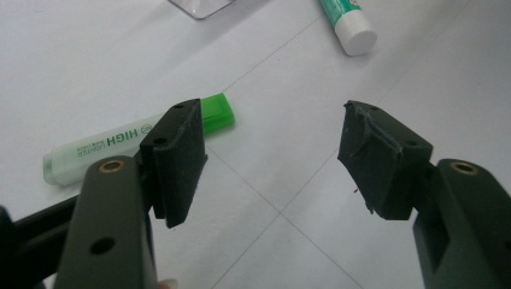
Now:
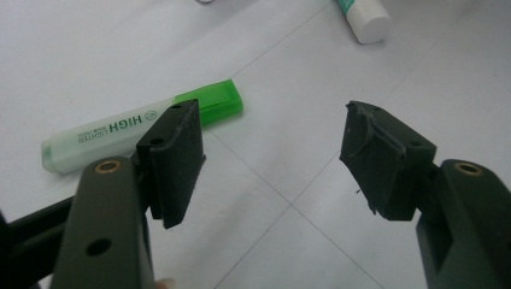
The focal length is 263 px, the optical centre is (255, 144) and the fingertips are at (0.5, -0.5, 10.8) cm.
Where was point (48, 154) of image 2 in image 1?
[49, 167]
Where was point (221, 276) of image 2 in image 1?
[212, 282]
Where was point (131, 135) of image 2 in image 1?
[128, 148]
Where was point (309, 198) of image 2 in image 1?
[297, 206]
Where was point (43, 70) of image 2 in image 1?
[46, 86]
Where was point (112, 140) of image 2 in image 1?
[110, 153]
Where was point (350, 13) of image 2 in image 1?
[337, 27]
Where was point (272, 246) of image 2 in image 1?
[262, 253]
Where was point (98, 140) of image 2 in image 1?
[96, 153]
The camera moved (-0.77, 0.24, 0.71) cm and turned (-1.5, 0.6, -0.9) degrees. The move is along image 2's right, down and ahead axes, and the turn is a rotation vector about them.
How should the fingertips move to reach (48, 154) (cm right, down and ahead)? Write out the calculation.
In image 1: (49, 167)
Lens distortion: small
Without the rotation = (49, 167) rotated by (1.5, -0.6, 0.9) degrees = (45, 157)
Parallax in x = 45 - 48 = -3 px, too small to triangulate
Estimated depth ~ 14.6 cm
Right of the camera = (x - centre x) * depth / focal length = (48 - 255) * 14.6 / 263 = -11.5 cm
Down from the camera = (y - centre y) * depth / focal length = (154 - 144) * 14.6 / 263 = 0.6 cm
From the fingertips = (right, down, depth) - fingertips = (-11.5, 0.6, 14.6) - (0.5, -0.5, 10.8) = (-12.0, 1.1, 3.8) cm
Between the fingers? no
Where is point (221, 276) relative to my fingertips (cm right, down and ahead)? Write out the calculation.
In image 1: (212, 282)
Lens distortion: small
Without the rotation = (212, 282) rotated by (1.5, -0.6, 0.9) degrees = (208, 273)
Parallax in x = 208 - 221 = -13 px
Pixels from centre = 208 - 255 = -47 px
Depth = (focal length * move right - pixels from centre * move ahead) / parallax = (263 * (-0.77) - (-47) * 0.71) / (-13) = (-202.51 - (-33.37)) / (-13) = -169.14 / (-13) = 13.0 cm
Right of the camera = (x - centre x) * depth / focal length = (221 - 255) * 13.0 / 263 = -1.7 cm
Down from the camera = (y - centre y) * depth / focal length = (276 - 144) * 13.0 / 263 = 6.5 cm
From the fingertips = (right, down, depth) - fingertips = (-1.7, 6.5, 13.0) - (0.5, -0.5, 10.8) = (-2.2, 7.0, 2.2) cm
Between the fingers? no
